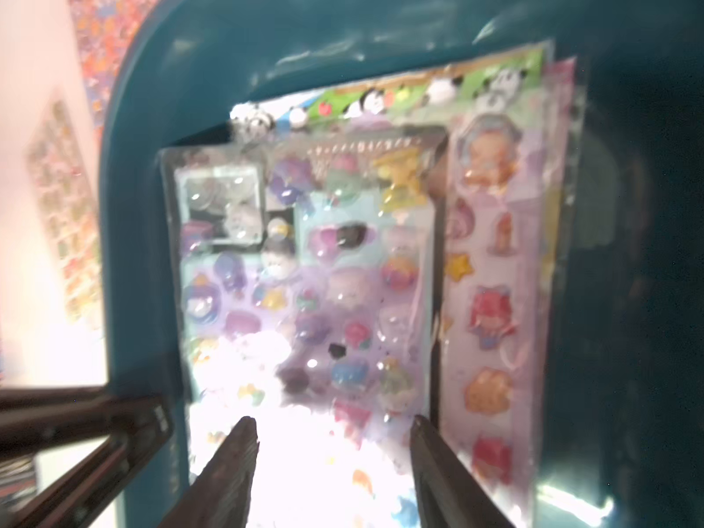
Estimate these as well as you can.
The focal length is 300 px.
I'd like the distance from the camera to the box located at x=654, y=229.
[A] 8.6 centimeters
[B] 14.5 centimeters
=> [A] 8.6 centimeters
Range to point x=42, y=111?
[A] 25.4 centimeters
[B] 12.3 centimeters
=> [A] 25.4 centimeters
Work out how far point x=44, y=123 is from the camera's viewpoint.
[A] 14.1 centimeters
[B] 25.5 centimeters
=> [B] 25.5 centimeters
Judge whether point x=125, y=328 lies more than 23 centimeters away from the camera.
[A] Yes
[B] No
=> [B] No
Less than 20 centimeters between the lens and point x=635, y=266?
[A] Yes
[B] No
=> [A] Yes
